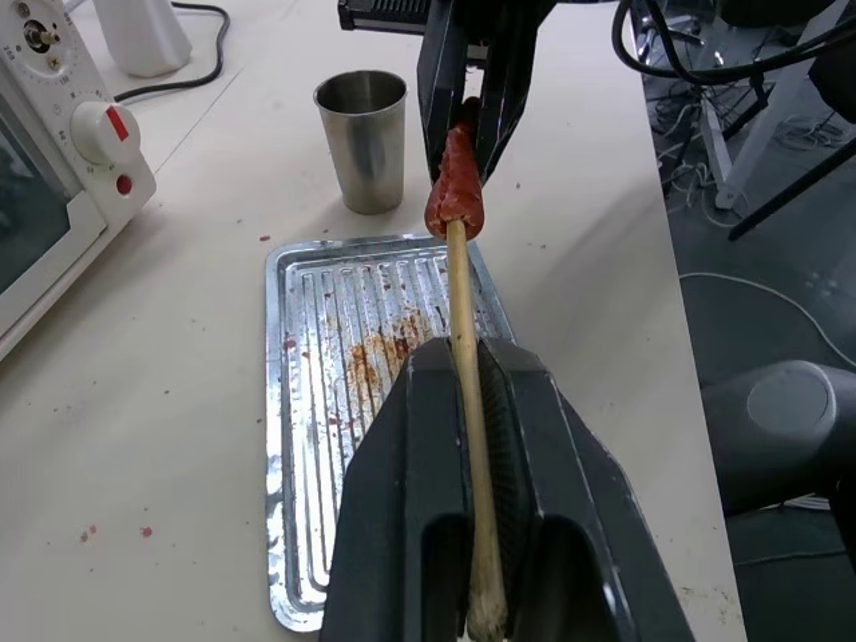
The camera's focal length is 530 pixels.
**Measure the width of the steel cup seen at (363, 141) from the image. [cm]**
5.1 cm

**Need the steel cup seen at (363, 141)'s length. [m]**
0.096 m

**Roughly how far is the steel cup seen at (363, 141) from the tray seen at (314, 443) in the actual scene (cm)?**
19.5 cm

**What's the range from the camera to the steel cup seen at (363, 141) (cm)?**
33.8 cm

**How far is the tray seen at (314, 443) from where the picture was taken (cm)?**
25.7 cm

